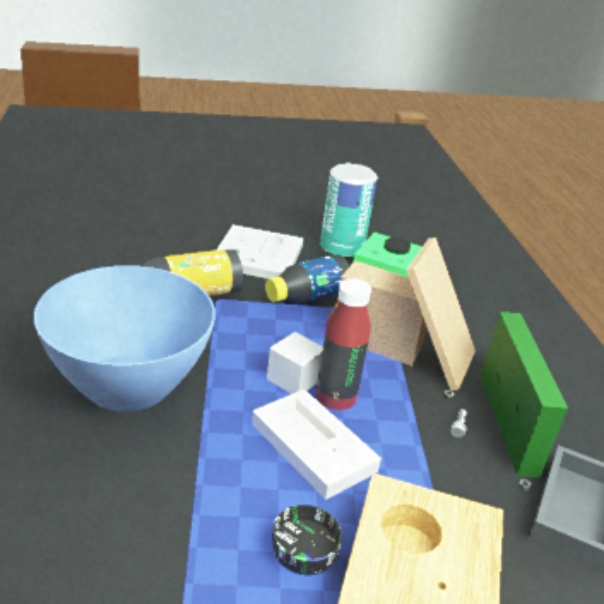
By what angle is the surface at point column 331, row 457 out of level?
About 1°.
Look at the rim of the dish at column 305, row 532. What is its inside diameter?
About 56 mm.
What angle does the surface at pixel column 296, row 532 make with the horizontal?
About 0°.
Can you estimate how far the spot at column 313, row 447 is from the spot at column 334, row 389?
About 72 mm.
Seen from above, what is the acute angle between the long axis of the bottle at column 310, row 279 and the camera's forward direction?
About 52°.
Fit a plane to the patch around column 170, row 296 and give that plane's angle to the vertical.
About 19°.
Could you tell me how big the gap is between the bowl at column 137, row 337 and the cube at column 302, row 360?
About 73 mm.
